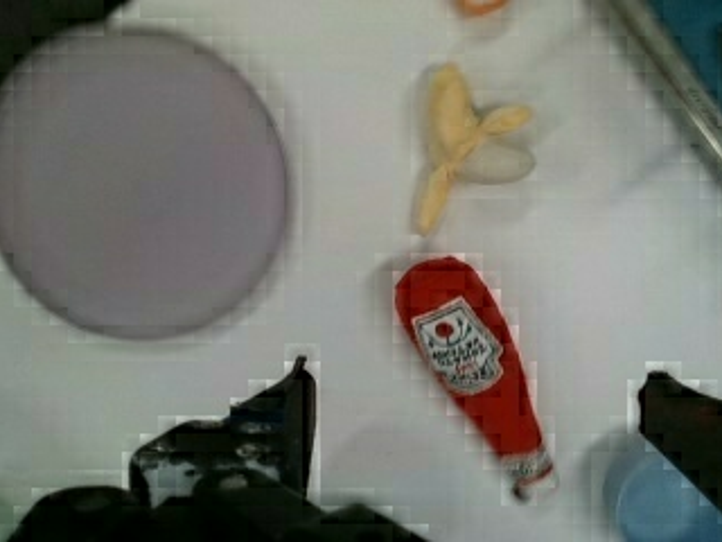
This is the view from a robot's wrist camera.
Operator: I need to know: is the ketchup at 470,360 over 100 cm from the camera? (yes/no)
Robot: no
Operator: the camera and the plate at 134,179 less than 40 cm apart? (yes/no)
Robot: no
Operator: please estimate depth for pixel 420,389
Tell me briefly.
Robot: From the lens, pixel 420,389 is about 57.1 cm away.
